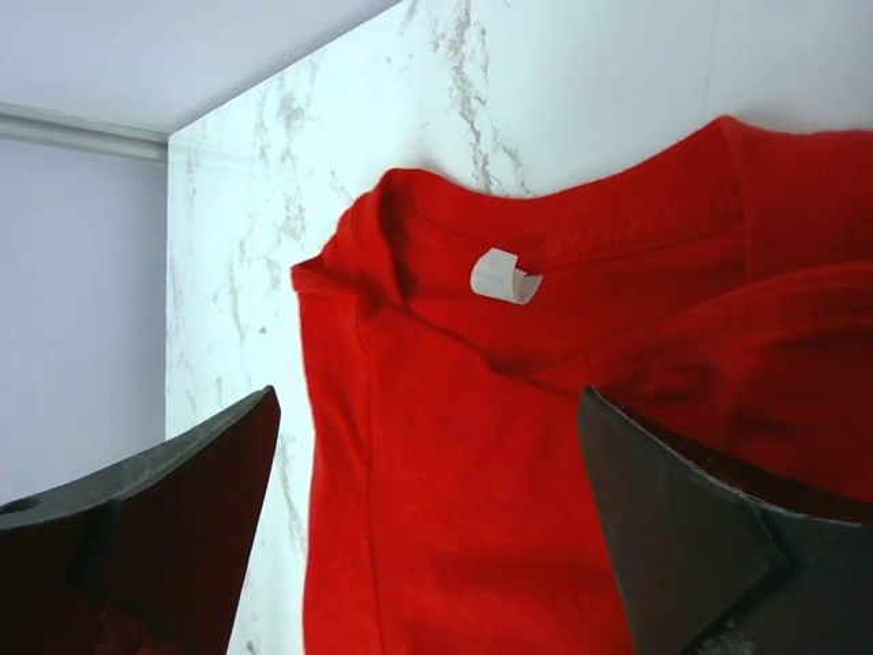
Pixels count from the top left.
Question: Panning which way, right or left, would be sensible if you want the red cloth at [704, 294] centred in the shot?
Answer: right

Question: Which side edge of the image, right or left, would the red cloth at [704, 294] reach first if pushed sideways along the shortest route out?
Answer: right

